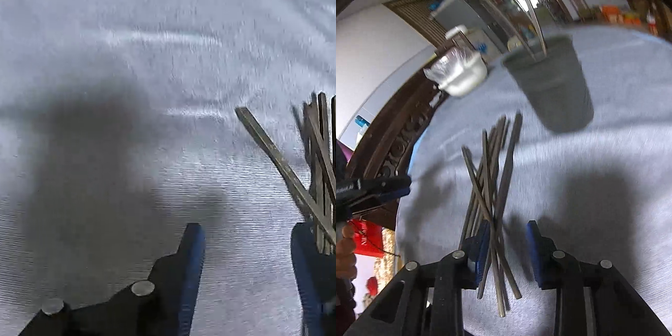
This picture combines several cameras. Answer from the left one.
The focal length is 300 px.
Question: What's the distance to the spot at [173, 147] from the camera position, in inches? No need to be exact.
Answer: 8in.

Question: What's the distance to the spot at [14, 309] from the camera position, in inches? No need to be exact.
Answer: 6in.

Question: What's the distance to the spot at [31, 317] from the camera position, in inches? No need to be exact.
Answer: 6in.

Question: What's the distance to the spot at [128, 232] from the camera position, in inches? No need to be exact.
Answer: 7in.

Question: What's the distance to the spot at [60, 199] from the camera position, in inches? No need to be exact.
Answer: 7in.

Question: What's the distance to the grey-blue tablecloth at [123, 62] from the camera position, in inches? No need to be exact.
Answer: 8in.

